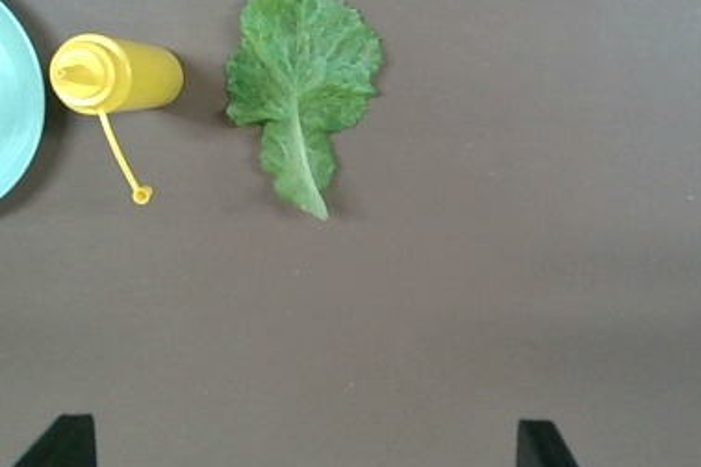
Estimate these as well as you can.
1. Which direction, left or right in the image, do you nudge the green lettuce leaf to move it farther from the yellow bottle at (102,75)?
right
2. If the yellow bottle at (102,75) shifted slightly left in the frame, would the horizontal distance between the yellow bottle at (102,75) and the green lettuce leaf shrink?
no
